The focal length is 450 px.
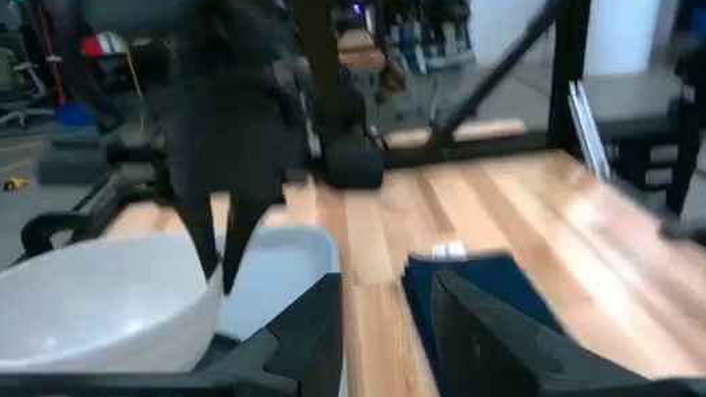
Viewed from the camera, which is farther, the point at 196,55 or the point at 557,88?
the point at 557,88

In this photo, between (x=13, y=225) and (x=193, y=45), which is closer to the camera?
(x=193, y=45)

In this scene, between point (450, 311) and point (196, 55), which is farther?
point (196, 55)

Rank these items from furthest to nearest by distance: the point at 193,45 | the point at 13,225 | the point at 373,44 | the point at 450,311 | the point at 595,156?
the point at 13,225 → the point at 373,44 → the point at 595,156 → the point at 193,45 → the point at 450,311

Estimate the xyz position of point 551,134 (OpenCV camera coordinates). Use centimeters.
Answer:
(32.2, -10.3, 72.4)

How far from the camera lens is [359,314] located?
424mm

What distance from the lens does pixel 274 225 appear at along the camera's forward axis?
0.607 metres

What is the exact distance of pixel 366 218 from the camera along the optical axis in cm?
60.1

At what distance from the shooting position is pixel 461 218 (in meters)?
0.572

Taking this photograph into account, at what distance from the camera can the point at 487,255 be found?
475 millimetres

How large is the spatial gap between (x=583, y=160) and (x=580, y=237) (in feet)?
0.777

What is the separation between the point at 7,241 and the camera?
2633mm

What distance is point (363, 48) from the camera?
6.684 ft

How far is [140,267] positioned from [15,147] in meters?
5.247

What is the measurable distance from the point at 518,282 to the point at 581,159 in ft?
1.176

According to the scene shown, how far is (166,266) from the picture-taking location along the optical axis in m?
0.308

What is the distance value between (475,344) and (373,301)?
1.208 feet

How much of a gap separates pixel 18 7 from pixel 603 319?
606.8 cm

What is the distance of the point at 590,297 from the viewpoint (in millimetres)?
409

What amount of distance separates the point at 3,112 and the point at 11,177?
5.653 ft

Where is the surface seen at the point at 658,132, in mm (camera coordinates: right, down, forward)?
(497, -108, 722)

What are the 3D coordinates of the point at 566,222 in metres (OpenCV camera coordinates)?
(0.258, 0.029, 0.534)

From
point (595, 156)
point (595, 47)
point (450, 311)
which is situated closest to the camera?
point (450, 311)
